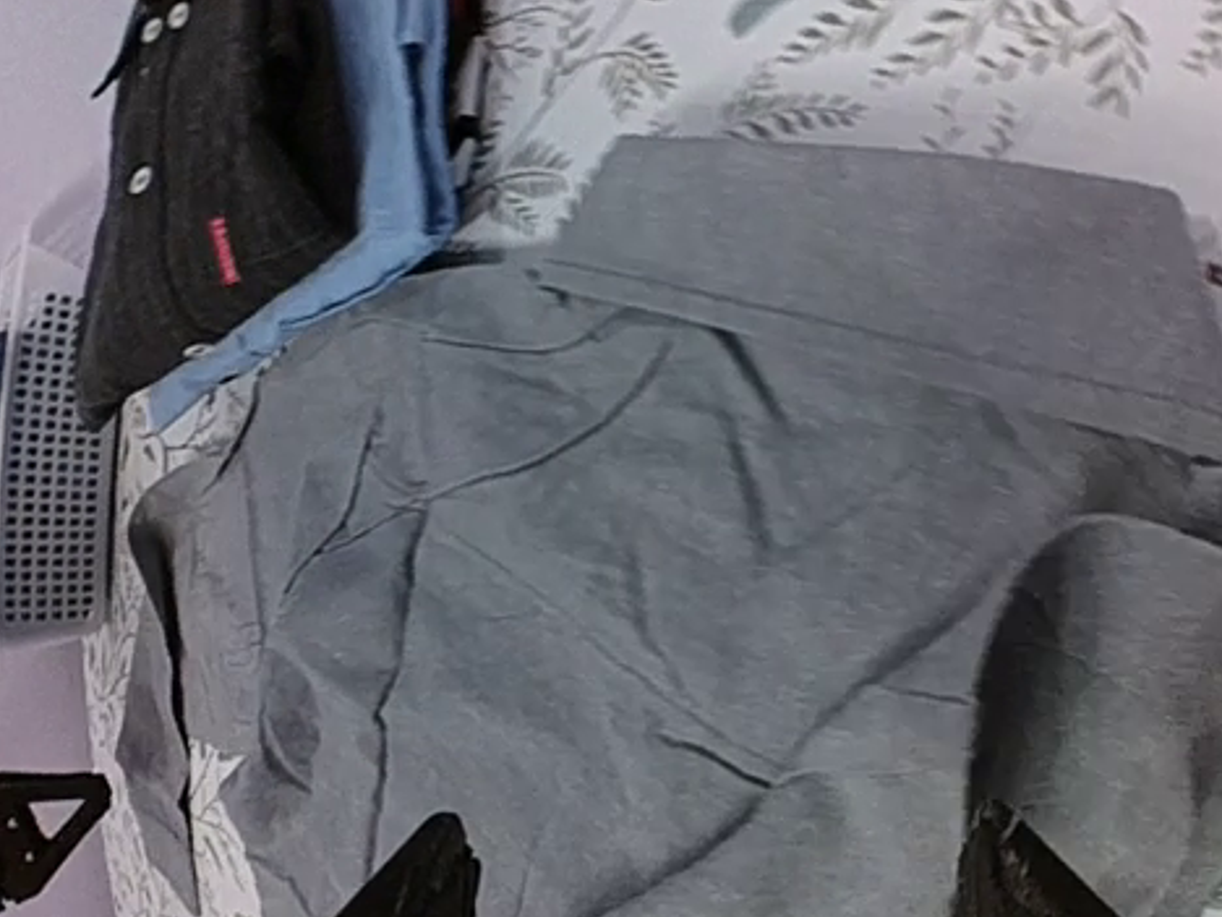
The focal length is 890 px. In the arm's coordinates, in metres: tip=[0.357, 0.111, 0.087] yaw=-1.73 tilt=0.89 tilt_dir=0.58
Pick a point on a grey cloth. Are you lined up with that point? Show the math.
Grey cloth: at (779, 526)
Going straight down, the gripper lands at: (922, 761)
Offset right in the image ~ -0.042 m
Offset up in the image ~ 0.040 m
Image right, in the arm's axes = (cos(yaw), sin(yaw)) = (cos(-1.73), sin(-1.73)) = (-0.159, -0.987)
Image up, in the arm's axes = (-sin(yaw), cos(yaw)) = (0.987, -0.159)
Move = offset right * image right + offset up * image up = -0.042 * (-0.159, -0.987) + 0.040 * (0.987, -0.159) = (0.046, 0.035) m
Goal = tip + move = (0.357, 0.111) + (0.046, 0.035) = (0.403, 0.146) m
Length of the move = sqrt(0.046**2 + 0.035**2) = 0.058 m
Lined up (within 0.02 m)? 0.058 >= 0.02, so no
